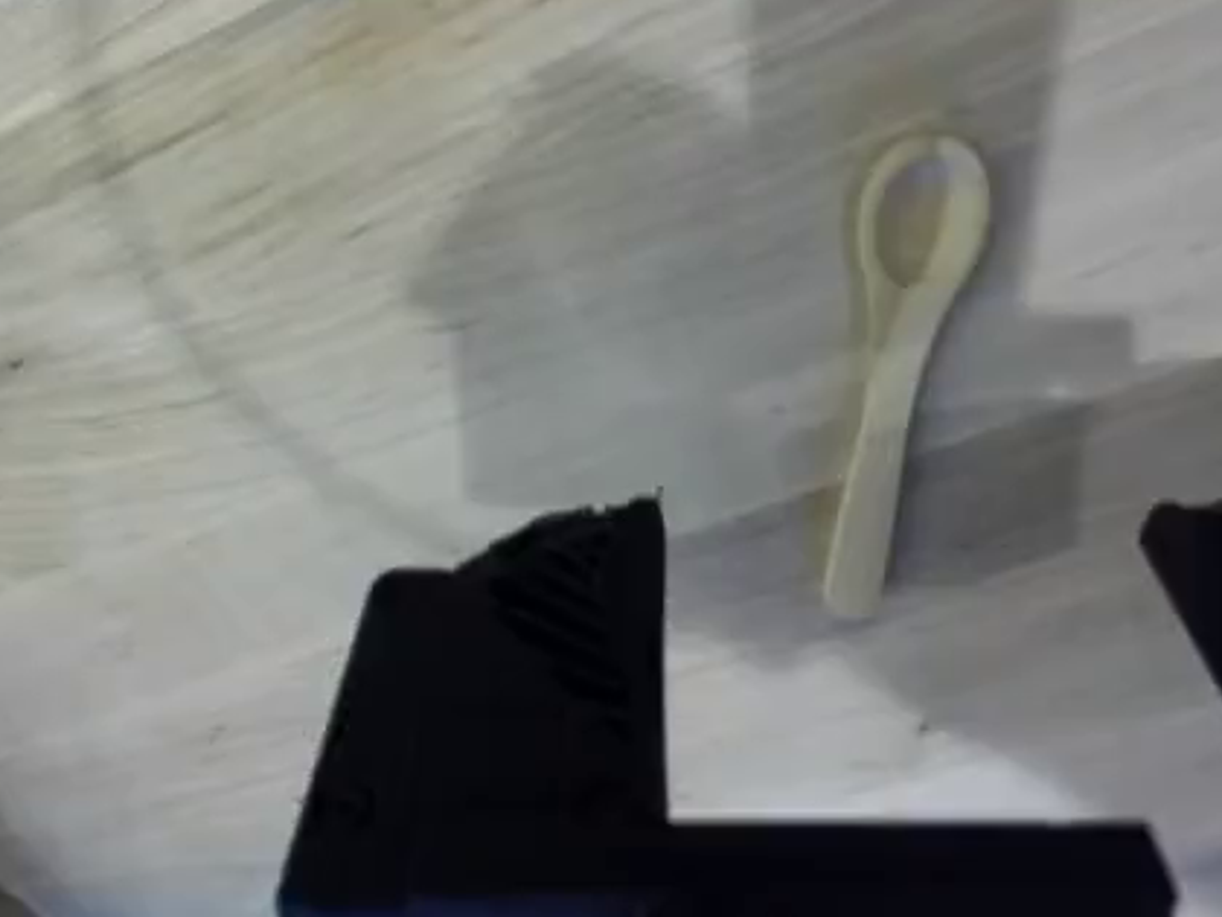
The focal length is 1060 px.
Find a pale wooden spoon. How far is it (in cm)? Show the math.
Pixel: (912, 292)
Opposite edges: (826, 598), (942, 134)
Size in the image = √((942 - 826)² + (598 - 134)²) = 478 px
Physical size ≈ 10.8 cm
Depth = focal length · physical size / size in the image = 1060 · 10.8 / 478 = 23.9 cm
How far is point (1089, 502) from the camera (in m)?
0.241
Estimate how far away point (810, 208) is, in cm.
21.5
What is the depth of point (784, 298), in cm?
22.3
